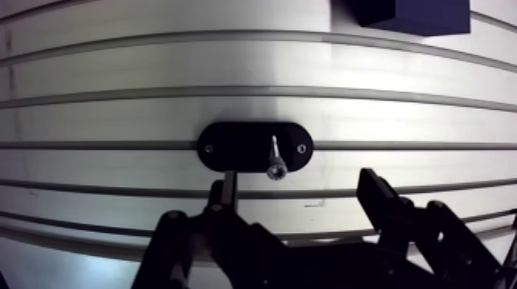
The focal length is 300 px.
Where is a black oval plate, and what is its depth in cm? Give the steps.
Location: (250, 146)
Opposite edges: (195, 147), (313, 147)
Size in the image = 313 - 195 = 118 px
True size ~ 10.5 cm
Depth = focal length * true size / size in the image = 300 * 10.5 / 118 = 26.7 cm
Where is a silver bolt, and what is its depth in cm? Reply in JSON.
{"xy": [275, 159], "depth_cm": 22.6}
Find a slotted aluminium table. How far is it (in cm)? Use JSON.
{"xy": [115, 107], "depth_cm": 26.2}
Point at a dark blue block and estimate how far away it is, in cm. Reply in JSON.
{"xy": [408, 14], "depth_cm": 17.1}
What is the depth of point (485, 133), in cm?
26.5
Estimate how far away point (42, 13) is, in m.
0.233
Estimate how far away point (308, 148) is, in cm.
26.2
